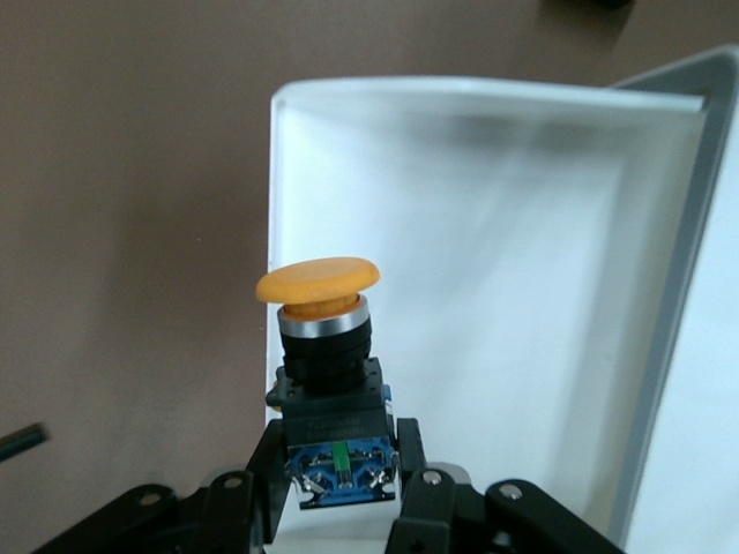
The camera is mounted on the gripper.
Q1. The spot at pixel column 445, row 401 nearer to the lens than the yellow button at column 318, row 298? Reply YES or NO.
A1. NO

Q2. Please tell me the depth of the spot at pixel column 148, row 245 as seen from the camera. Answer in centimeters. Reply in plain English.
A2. The spot at pixel column 148, row 245 lies at roughly 44.2 centimeters from the camera.

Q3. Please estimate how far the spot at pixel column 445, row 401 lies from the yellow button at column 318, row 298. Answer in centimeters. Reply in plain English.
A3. The spot at pixel column 445, row 401 and the yellow button at column 318, row 298 are 16.4 centimeters apart.

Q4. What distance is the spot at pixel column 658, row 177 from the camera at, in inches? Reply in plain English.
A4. The distance from the camera to the spot at pixel column 658, row 177 is 8.4 inches.

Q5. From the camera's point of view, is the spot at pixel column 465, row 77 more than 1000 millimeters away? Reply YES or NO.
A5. NO

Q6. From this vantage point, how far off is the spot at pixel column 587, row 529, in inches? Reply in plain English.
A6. The camera sees the spot at pixel column 587, row 529 at a depth of 3.7 inches.

